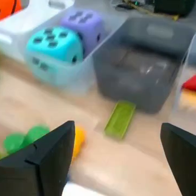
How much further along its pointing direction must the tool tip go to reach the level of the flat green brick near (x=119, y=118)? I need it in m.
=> 0.168m or so.
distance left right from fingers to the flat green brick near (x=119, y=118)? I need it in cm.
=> Estimate: 1.8cm to the right.
